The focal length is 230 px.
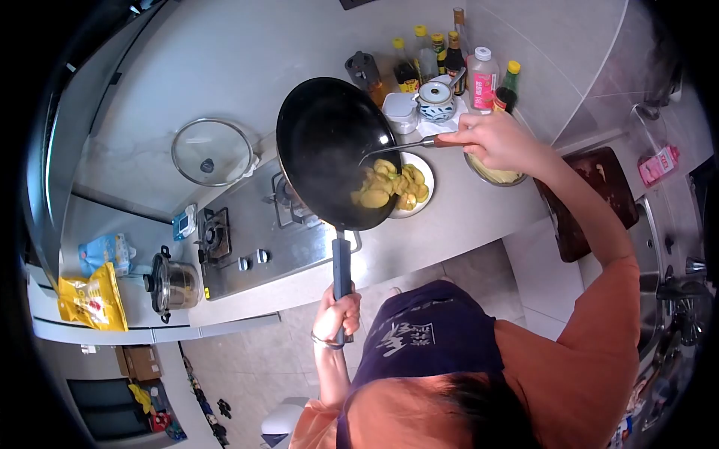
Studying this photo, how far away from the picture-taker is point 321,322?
1.074 feet

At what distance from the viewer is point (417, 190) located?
1.870 ft

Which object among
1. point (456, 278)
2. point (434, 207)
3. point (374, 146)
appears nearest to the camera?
point (374, 146)

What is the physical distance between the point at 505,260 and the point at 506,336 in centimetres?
122.6

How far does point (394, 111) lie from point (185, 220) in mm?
1064

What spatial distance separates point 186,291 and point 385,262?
2.689ft

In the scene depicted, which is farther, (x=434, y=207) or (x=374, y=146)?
(x=434, y=207)

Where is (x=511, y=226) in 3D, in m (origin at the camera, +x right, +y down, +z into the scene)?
(0.374, -0.007, 0.532)

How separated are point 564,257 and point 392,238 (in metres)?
0.48

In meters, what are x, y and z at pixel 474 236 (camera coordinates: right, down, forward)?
(0.264, 0.018, 0.548)

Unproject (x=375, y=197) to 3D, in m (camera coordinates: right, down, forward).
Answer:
(0.011, -0.074, 0.526)

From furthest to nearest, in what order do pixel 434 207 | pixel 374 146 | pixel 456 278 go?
pixel 456 278 → pixel 434 207 → pixel 374 146

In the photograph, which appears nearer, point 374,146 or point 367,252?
point 374,146

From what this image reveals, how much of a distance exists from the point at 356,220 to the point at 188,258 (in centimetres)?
93.3

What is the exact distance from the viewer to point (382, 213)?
0.50 metres

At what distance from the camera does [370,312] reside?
4.661 ft

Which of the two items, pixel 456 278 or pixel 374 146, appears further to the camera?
pixel 456 278

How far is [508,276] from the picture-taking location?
129.3 centimetres

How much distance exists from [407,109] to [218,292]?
3.032ft

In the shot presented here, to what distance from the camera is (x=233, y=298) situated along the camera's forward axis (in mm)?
716

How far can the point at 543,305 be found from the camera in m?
0.77

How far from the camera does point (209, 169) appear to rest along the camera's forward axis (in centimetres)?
63.2

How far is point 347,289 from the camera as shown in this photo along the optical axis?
0.36 m
